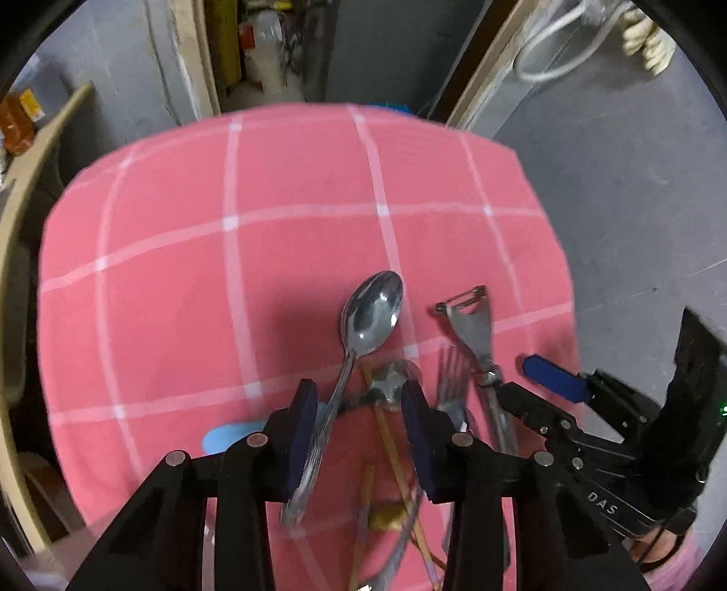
Query: The point at column 359, row 552 and the point at column 311, row 401: which one is nearer to the camera?
Result: point at column 311, row 401
Query: nearer the camera? the point at column 405, row 496 or the point at column 167, row 433
Result: point at column 167, row 433
Query: Please report the distance between the lens and the point at column 402, row 301. (Unit: millimeters) Leave out the unit.
Result: 187
Query: what is distance between the point at column 271, row 282 and the point at column 167, row 433
(Unit: millimeters) Leave out the unit.
Result: 122
Query: What's the depth to the point at column 271, row 282, in millimeters? Leave out the unit.
Result: 163
Query: How far away from the viewer does the point at column 360, row 485 sit, in millimeters? Leave out the unit.
Result: 160
